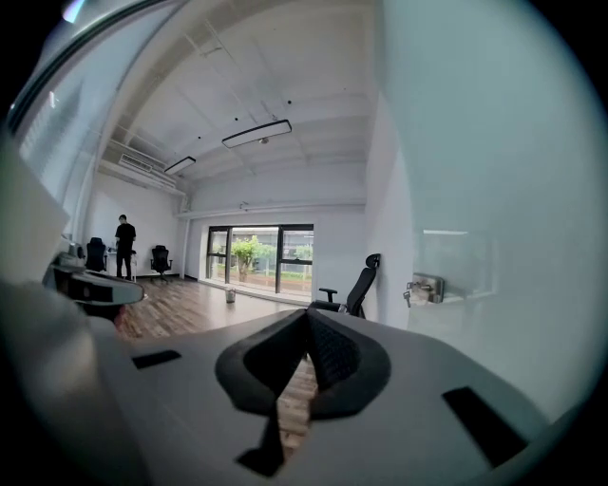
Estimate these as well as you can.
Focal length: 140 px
Q: Looking at this photo, what's the depth of the spot at (254, 159)? Use a full sentence.
A: The range from the camera to the spot at (254, 159) is 3.15 metres.
Q: How far away from the viewer does the spot at (186, 302) sit? Use a full sentence.
A: From the lens, the spot at (186, 302) is about 2.21 metres away.
Q: Would you say the spot at (292, 273) or the spot at (374, 146) is farther from the camera? Use a full sentence.
A: Of the spot at (292, 273) and the spot at (374, 146), the one farther from the camera is the spot at (292, 273).
Q: Which is at a greater distance from the camera, the spot at (270, 245) or the spot at (421, 319)? Use a full sentence.
A: Ranking the spot at (270, 245) and the spot at (421, 319) by depth, the farther comes out as the spot at (270, 245).
Q: what is distance of the spot at (220, 149) to the camera
Use a full sentence.
A: The spot at (220, 149) appears at a camera distance of 2.68 metres.
